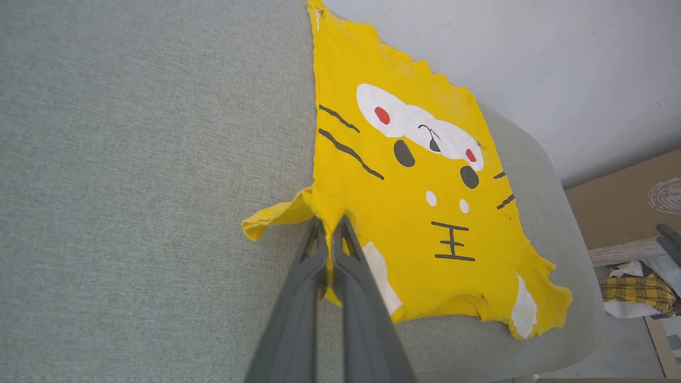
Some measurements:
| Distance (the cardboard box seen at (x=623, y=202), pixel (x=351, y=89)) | 1.102m. |
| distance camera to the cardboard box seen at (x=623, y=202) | 0.848m. |
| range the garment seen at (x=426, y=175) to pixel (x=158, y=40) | 0.300m. |
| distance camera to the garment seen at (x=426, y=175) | 0.318m. |
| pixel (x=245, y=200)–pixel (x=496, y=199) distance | 0.349m. |
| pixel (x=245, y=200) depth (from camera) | 0.208m. |
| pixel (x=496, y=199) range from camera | 0.381m. |
